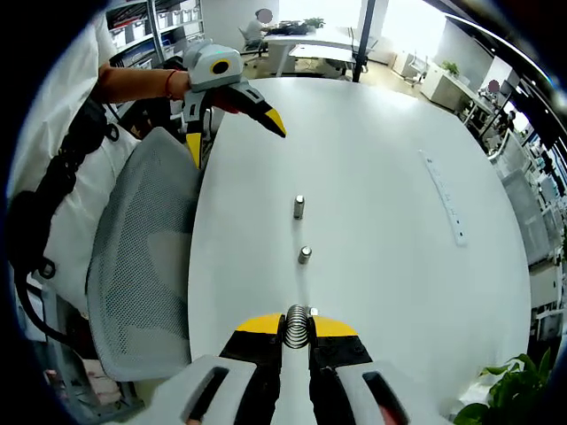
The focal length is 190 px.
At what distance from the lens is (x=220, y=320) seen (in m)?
0.26

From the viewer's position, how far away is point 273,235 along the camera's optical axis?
318mm

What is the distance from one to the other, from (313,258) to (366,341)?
17.0 cm

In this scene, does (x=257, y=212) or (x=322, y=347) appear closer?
(x=322, y=347)

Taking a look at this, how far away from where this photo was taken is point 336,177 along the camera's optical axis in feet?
1.22

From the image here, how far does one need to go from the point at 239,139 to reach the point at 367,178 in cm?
31.4

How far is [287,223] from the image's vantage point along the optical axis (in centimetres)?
32.8

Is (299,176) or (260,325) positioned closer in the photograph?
(260,325)

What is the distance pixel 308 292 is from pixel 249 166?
10.85 inches

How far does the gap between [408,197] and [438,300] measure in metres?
0.23

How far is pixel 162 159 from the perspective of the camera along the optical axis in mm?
287

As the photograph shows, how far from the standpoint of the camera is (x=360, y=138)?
1.410 feet

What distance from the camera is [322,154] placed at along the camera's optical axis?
0.40 meters

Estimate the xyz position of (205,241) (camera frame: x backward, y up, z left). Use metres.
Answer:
(-0.310, -0.025, 0.153)

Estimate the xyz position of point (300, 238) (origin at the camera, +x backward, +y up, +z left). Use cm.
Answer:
(-31.7, -2.0, -1.5)

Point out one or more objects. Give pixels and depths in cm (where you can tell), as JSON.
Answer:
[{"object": "spring", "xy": [297, 328], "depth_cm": 9.9}, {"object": "grey mesh chair", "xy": [143, 266]}]

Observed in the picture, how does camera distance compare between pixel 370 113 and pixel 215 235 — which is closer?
pixel 215 235

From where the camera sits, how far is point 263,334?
0.261 ft
